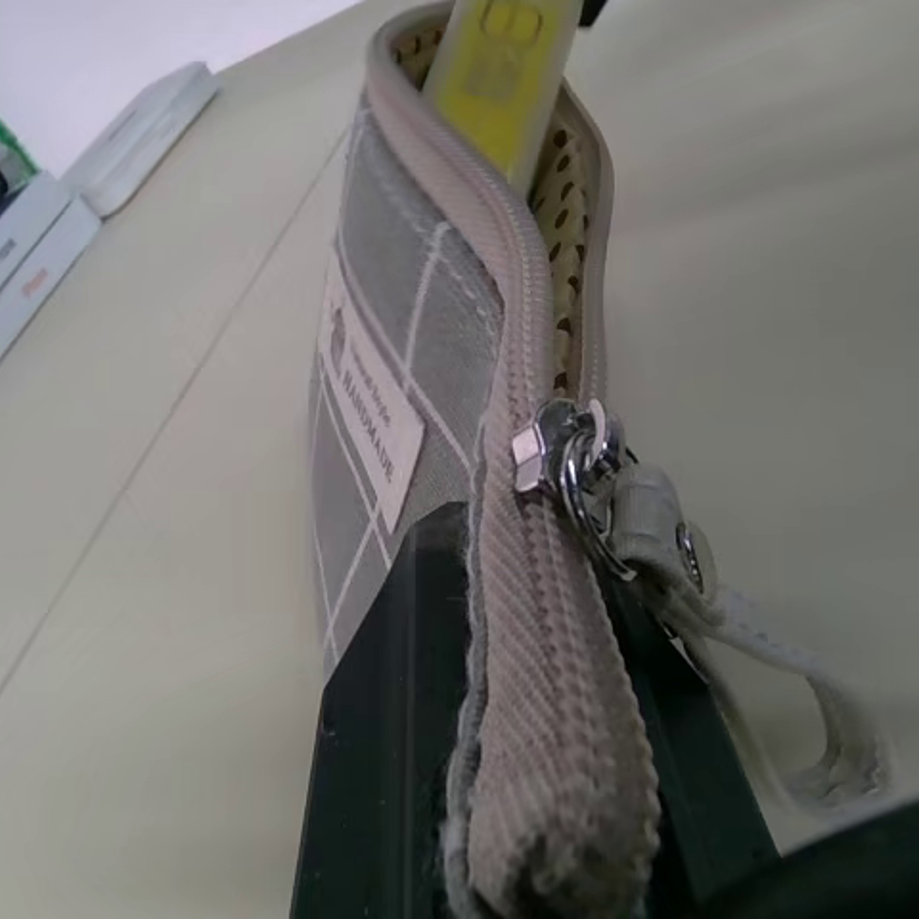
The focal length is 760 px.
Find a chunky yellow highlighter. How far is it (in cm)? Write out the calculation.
Pixel: (498, 67)
Edge pixels: (434, 62), (555, 98)
Size in pixels = √((555 − 434)² + (98 − 62)²) = 126 px
Physical size ≈ 2.4 cm
Depth = focal length × physical size ÷ size in pixels = 760 × 2.4 ÷ 126 = 14.5 cm
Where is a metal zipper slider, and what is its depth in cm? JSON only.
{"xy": [571, 450], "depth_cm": 7.0}
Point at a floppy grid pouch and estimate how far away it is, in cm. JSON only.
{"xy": [456, 391], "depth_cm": 10.7}
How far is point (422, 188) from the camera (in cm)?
11.9
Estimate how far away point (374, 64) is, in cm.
13.8
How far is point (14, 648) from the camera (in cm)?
26.7
